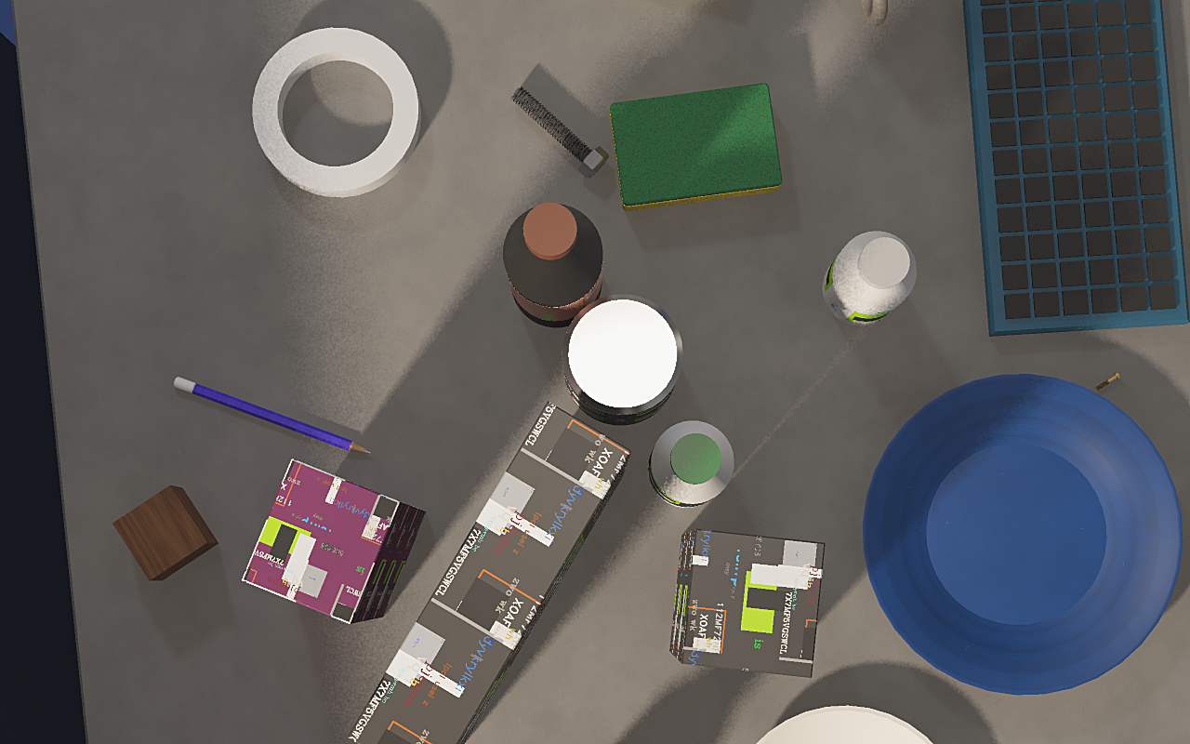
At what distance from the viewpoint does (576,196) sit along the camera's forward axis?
148.7 centimetres

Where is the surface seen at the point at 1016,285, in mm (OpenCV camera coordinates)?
(275, -56, 1465)

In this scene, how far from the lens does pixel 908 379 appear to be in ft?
4.845

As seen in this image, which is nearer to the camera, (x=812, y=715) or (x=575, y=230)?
(x=575, y=230)

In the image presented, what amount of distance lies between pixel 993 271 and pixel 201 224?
522 mm

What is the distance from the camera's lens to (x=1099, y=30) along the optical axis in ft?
4.858

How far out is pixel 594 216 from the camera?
4.876 ft

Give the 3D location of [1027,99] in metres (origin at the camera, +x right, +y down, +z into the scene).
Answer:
(0.285, -0.179, 1.476)

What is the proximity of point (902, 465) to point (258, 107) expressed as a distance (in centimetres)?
48.0

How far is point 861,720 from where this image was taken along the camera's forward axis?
1437 mm

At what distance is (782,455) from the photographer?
4.830 ft

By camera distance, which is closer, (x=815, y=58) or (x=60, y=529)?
(x=815, y=58)

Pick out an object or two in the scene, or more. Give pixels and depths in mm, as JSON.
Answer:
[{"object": "can", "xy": [622, 359], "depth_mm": 1367}, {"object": "block", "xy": [165, 533], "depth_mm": 1424}]

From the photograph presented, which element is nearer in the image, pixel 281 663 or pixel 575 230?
pixel 575 230

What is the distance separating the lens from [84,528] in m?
1.467

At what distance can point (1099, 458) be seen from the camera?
1463mm

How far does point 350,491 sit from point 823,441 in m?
0.356

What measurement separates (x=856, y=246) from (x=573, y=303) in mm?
179
